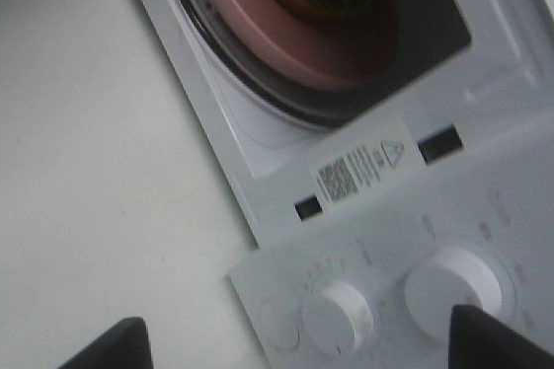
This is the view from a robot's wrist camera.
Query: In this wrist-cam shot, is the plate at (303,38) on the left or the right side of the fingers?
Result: Right
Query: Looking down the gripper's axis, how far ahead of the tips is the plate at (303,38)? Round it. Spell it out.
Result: Thirty centimetres
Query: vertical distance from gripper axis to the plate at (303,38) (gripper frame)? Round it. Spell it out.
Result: Up six centimetres
